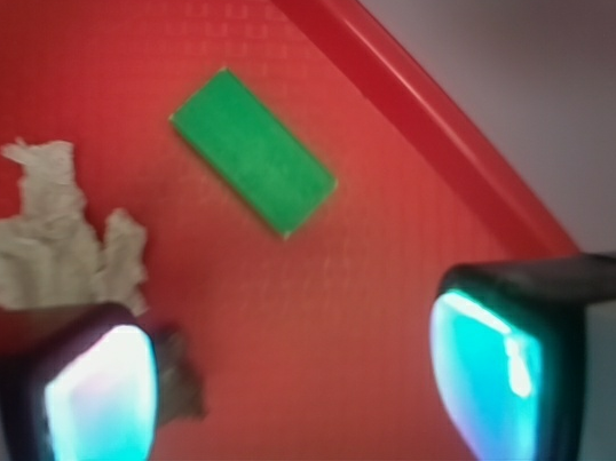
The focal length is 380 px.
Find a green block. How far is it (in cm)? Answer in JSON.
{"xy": [253, 151], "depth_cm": 13.5}
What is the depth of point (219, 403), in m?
0.142
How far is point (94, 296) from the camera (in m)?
0.125
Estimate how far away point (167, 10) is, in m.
0.146
